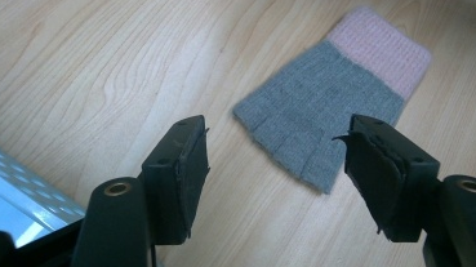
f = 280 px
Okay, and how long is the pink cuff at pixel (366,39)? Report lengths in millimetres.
about 88 millimetres

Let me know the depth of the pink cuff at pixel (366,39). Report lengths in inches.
about 9.9 inches

